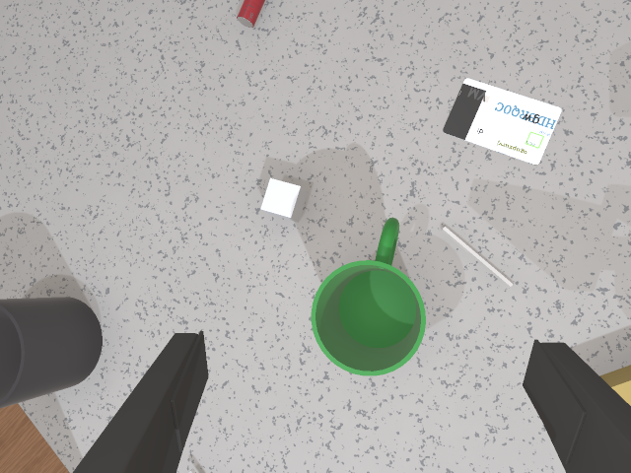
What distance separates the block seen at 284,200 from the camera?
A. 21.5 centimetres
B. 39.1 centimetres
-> B. 39.1 centimetres
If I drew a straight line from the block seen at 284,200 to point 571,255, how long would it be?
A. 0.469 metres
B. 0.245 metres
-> B. 0.245 metres
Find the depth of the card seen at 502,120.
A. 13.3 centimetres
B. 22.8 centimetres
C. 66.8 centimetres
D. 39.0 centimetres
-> D. 39.0 centimetres
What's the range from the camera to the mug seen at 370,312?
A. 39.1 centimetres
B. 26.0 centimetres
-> A. 39.1 centimetres
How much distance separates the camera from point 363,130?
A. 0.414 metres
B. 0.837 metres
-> A. 0.414 metres
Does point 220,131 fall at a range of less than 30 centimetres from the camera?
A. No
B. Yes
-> A. No
